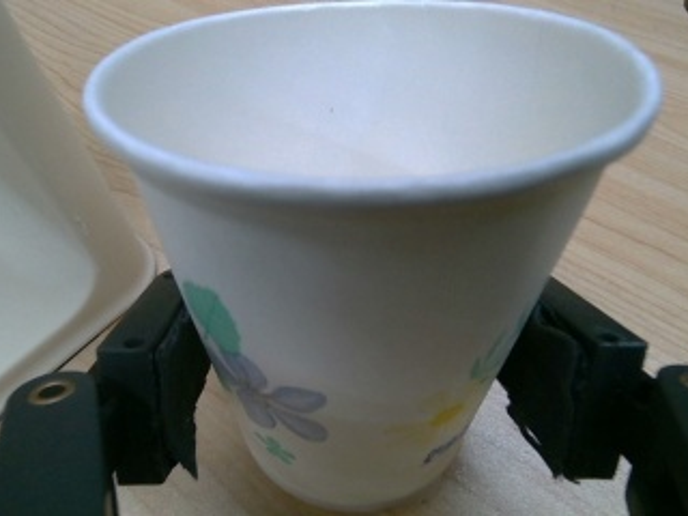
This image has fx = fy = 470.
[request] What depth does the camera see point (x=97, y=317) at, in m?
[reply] The distance between the lens and point (x=97, y=317) is 0.126 m.
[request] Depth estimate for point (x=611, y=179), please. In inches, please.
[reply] Measured from the camera, point (x=611, y=179) is 6.7 in away.
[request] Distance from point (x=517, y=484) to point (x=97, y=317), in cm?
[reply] The estimated distance from point (x=517, y=484) to point (x=97, y=317) is 11.6 cm.
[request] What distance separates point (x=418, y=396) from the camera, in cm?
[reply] The depth of point (x=418, y=396) is 5.9 cm.
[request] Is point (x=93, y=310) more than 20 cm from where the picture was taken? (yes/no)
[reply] no
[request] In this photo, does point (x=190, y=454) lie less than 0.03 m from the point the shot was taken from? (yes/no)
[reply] no
